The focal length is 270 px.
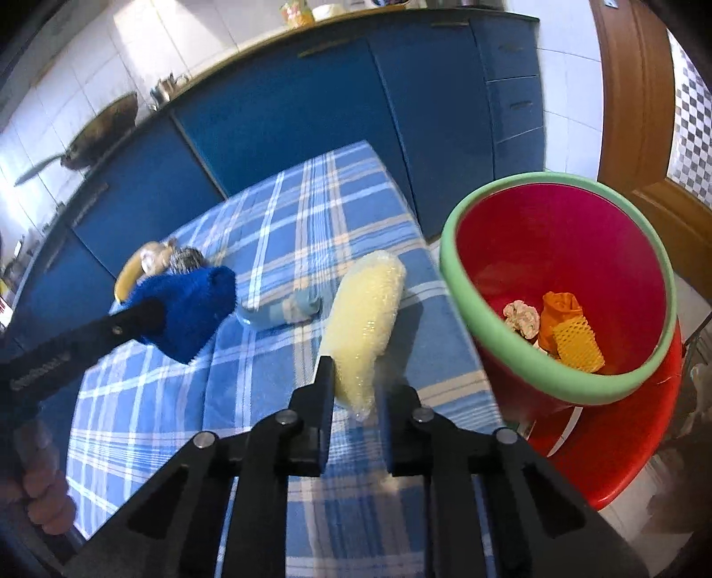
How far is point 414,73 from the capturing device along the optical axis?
52.5cm

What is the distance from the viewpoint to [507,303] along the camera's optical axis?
391mm

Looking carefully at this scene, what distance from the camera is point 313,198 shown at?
30.5cm

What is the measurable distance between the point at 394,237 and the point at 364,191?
0.094 metres

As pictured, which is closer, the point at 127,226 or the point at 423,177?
the point at 127,226

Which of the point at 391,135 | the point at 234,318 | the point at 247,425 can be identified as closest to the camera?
the point at 247,425

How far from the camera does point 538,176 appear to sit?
0.773 feet

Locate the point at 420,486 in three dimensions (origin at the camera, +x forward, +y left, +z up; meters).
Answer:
(0.103, -0.031, -0.091)

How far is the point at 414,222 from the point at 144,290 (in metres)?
0.212

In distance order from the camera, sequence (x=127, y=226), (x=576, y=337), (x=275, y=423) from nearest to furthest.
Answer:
(x=275, y=423)
(x=576, y=337)
(x=127, y=226)

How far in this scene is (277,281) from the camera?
0.755 ft

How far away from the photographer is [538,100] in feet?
2.300

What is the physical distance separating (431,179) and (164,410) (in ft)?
2.799

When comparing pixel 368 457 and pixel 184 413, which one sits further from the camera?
pixel 184 413

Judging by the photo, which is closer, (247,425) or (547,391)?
(547,391)

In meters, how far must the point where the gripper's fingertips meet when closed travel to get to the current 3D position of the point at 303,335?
0.066

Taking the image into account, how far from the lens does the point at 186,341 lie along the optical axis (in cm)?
14.3

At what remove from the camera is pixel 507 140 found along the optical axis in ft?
2.567

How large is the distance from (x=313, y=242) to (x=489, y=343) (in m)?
0.173

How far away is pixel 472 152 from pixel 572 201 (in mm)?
666

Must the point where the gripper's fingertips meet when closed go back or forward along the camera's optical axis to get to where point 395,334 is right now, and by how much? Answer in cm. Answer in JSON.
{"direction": "forward", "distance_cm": 3.2}

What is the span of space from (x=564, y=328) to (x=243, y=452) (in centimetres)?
37.4

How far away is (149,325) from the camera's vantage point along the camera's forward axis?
0.417 ft

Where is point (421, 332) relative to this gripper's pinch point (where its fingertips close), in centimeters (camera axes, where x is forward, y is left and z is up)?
(2.7, -3.8, 1.4)

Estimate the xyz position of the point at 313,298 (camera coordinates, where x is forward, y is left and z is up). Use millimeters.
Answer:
(198, 30, -3)

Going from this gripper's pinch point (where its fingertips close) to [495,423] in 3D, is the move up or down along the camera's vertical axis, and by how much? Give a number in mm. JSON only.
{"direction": "down", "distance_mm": 27}

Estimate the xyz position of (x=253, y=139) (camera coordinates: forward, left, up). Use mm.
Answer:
(501, 221, 339)
